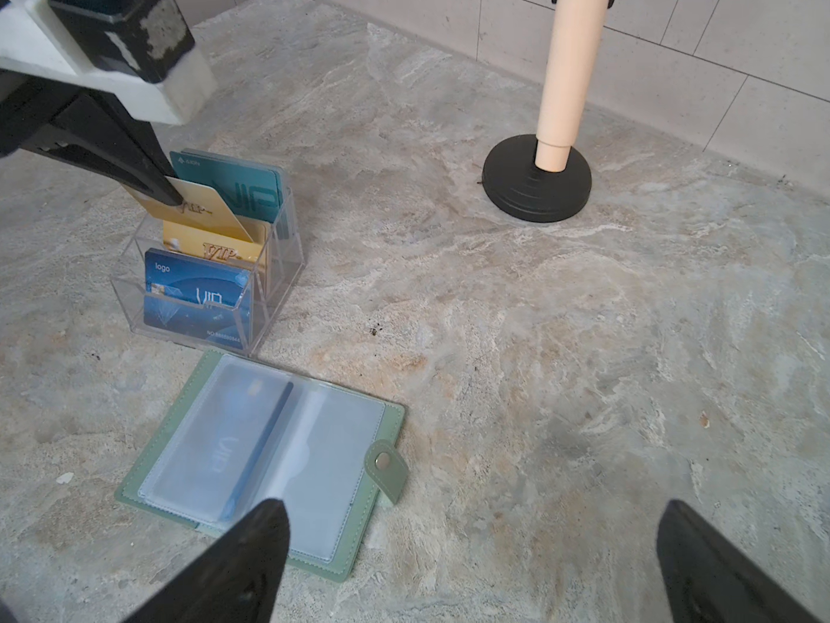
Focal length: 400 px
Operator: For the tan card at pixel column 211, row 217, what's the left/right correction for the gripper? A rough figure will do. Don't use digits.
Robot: One hundred eighty-two millimetres to the left
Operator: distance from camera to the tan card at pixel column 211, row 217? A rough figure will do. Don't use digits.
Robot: Two hundred ninety-two millimetres
